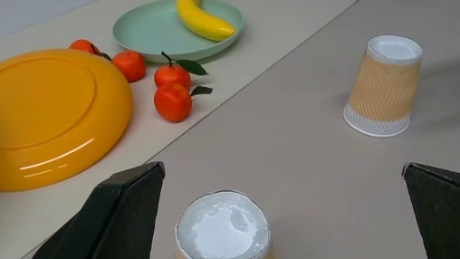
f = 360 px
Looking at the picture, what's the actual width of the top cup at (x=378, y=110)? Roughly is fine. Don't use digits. six centimetres
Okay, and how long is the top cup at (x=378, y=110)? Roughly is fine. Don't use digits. ten centimetres
